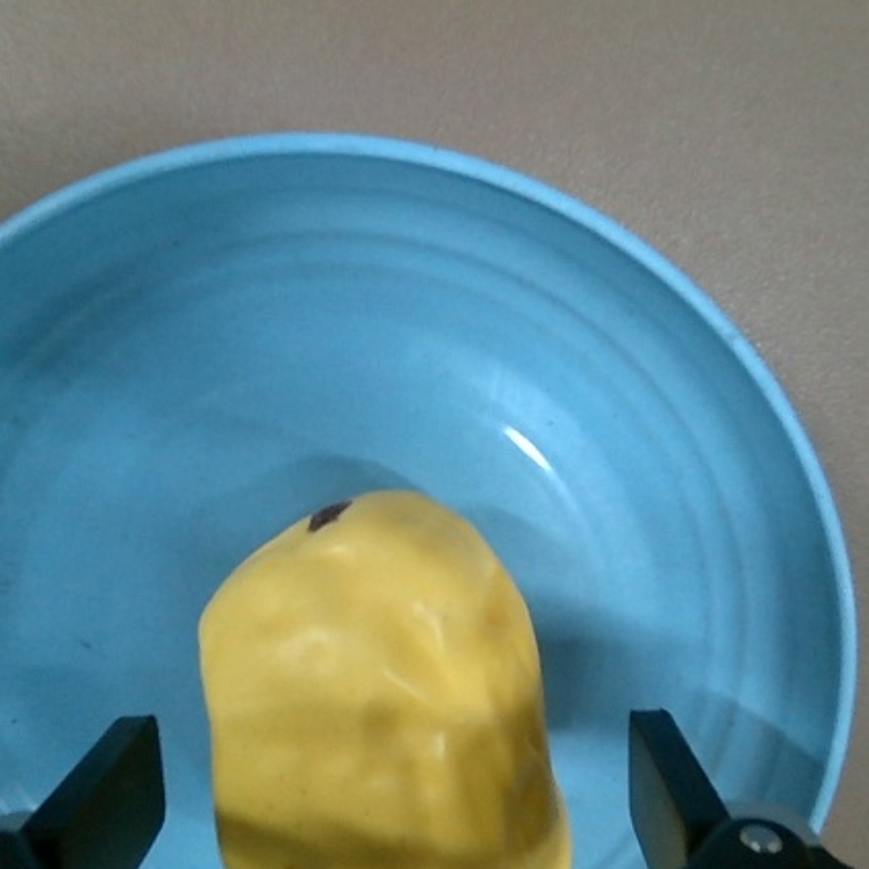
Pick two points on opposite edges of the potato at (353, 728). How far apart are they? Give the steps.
Real span: about 5.3 cm
Edges: (211, 742), (543, 710)
Span in pixels = sqrt((543 - 211)^2 + (742 - 710)^2) = 334 px
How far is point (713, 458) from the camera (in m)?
0.148
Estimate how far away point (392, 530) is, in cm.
12.6
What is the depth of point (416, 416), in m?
0.156
